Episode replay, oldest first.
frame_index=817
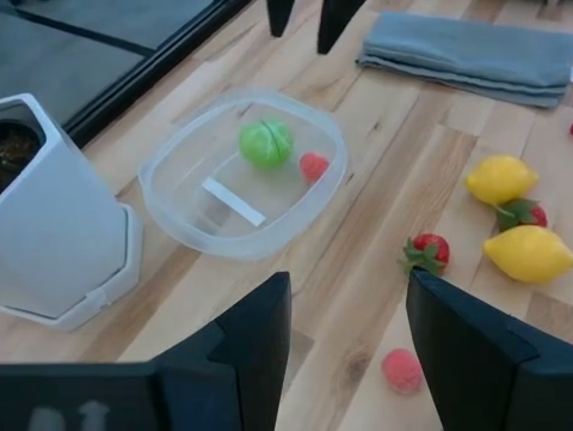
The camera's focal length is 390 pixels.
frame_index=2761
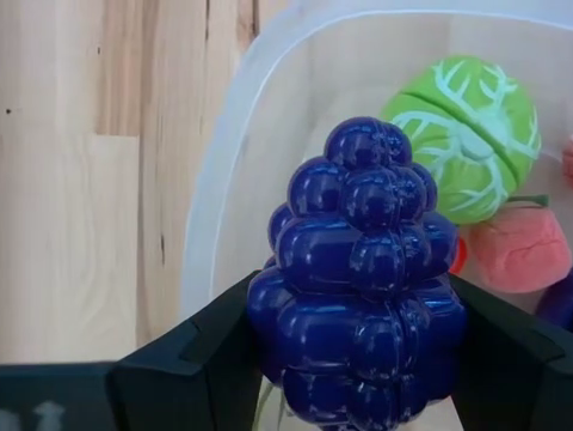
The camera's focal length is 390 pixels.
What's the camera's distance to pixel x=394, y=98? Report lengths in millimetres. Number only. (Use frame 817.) 438
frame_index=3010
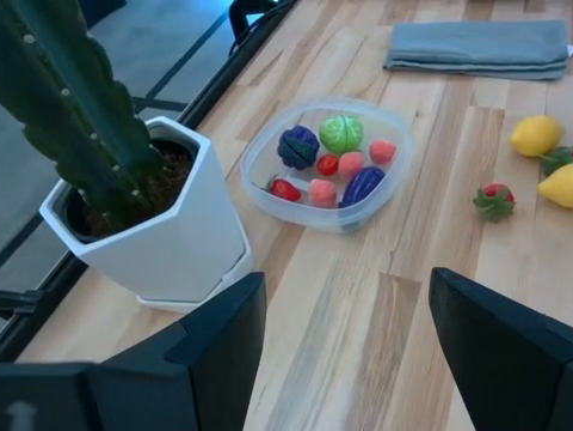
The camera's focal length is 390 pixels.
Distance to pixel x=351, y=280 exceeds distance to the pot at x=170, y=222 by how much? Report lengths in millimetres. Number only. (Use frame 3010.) 89
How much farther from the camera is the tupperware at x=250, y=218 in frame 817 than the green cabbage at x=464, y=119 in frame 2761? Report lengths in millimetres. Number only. 263
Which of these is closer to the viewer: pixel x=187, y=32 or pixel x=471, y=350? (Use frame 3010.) pixel x=471, y=350
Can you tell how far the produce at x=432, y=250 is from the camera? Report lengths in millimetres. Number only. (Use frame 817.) 289
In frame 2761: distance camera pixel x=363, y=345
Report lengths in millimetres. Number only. 68
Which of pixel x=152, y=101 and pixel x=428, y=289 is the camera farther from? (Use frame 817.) pixel x=152, y=101
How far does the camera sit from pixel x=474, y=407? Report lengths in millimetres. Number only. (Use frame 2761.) 78
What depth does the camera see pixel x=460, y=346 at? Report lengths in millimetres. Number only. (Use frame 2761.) 83
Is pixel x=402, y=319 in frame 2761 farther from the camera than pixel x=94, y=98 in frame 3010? No.
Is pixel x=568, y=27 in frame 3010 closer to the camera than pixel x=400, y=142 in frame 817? No.
